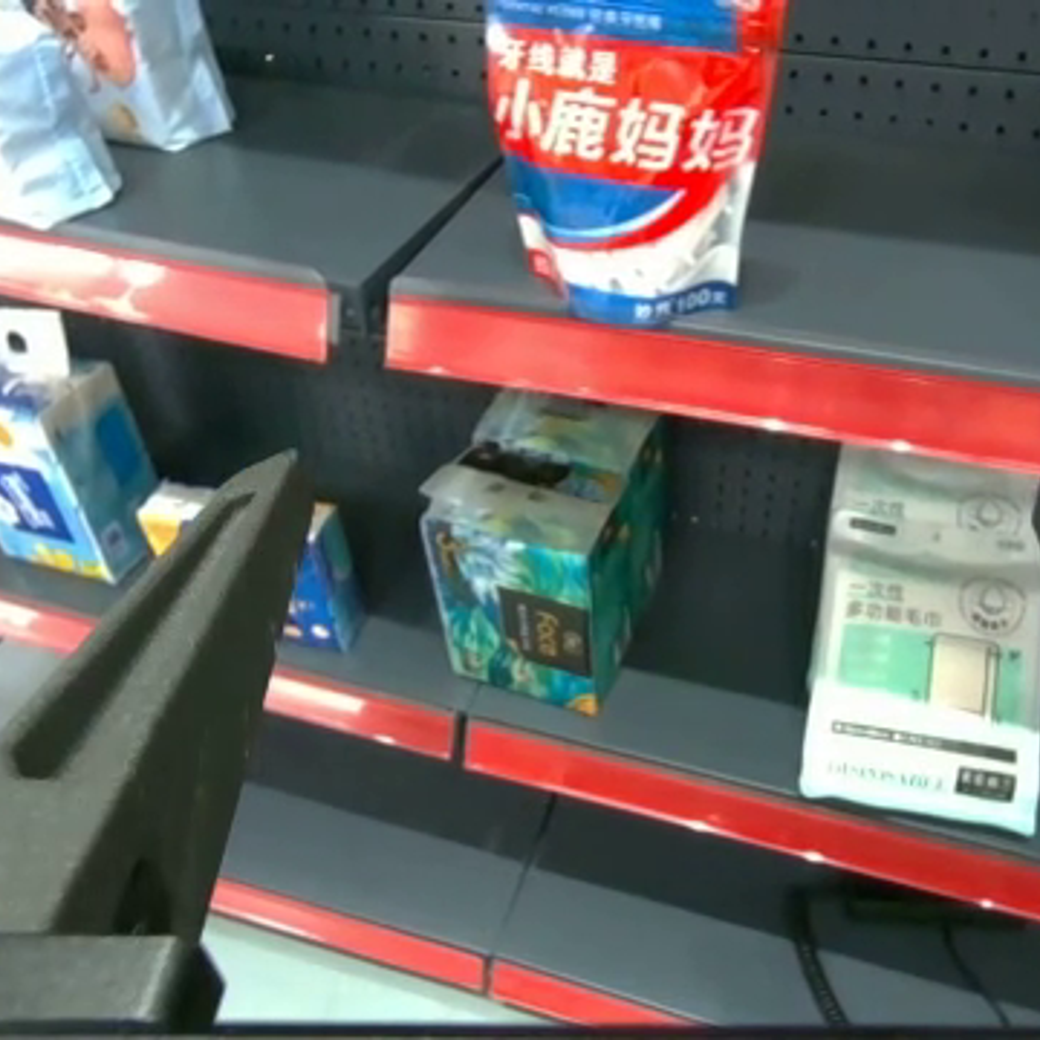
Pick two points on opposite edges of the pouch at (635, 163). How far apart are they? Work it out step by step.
Actual size ≈ 12.1 cm
Endpoints: (509, 163), (755, 163)
Apparent size = 755 - 509 = 246 px
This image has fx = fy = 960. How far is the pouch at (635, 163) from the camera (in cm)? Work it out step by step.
Distance from the camera = focal length * actual size / apparent size = 960 * 12.1 / 246 = 47.2 cm
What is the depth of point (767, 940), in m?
0.970
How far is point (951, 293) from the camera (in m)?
0.508
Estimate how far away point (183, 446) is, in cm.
91.8
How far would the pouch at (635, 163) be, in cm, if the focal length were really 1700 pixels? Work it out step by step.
Distance from the camera = focal length * actual size / apparent size = 1700 * 12.1 / 246 = 83.6 cm
